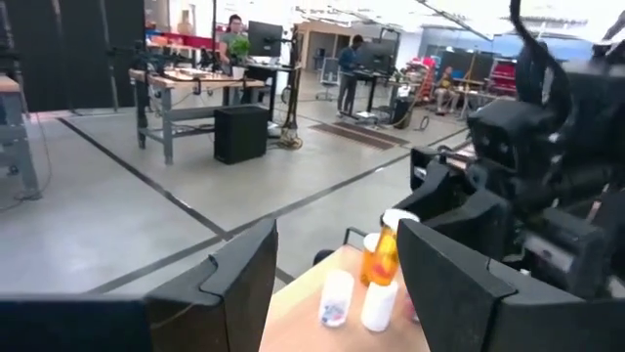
Scanning the gripper left-to-right across the camera view, does it line up with the white bottle located at column 381, row 296 before or after crossing where it is now?
Answer: after
Relative to the white bottle located at column 381, row 296, is a rightward gripper move in the camera view a move toward or away from it?
Answer: toward
Relative to the white bottle located at column 381, row 296, does the orange medicine bottle located at column 385, row 260 belong to the background or the foreground of the shot?
Answer: the foreground
